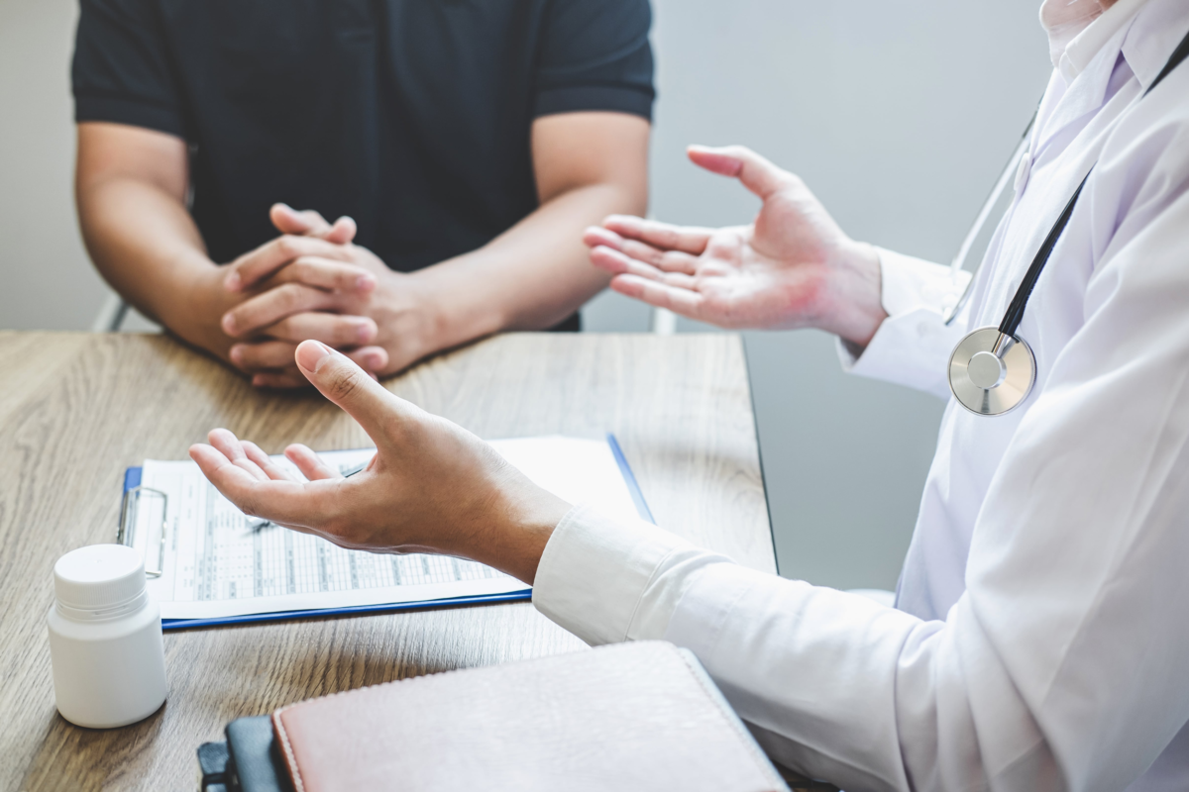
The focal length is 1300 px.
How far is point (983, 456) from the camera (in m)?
0.658
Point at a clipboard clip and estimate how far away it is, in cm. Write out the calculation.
Location: (132, 524)
Endpoints: (135, 487), (154, 576)
Apparent size = sqrt((154 - 135)**2 + (576 - 487)**2) = 91 px
Physical size ~ 5.1 cm
Distance = focal length * physical size / apparent size = 1300 * 5.1 / 91 = 72.9 cm
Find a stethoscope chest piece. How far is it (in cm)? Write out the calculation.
Location: (992, 372)
Endpoints: (953, 392), (1030, 350)
Apparent size = sqrt((1030 - 953)**2 + (392 - 350)**2) = 88 px
Physical size ~ 4.2 cm
Distance = focal length * physical size / apparent size = 1300 * 4.2 / 88 = 62.0 cm
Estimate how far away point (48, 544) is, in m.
0.703
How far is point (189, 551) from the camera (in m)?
0.695
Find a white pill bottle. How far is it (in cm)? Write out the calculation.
Location: (105, 638)
Endpoints: (97, 545), (112, 726)
Apparent size = sqrt((112 - 97)**2 + (726 - 545)**2) = 182 px
Physical size ~ 8.0 cm
Distance = focal length * physical size / apparent size = 1300 * 8.0 / 182 = 57.1 cm
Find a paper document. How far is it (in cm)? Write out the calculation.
Location: (317, 565)
Endpoints: (147, 565), (631, 498)
Apparent size = sqrt((631 - 147)**2 + (565 - 498)**2) = 489 px
Physical size ~ 26.3 cm
Distance = focal length * physical size / apparent size = 1300 * 26.3 / 489 = 69.9 cm
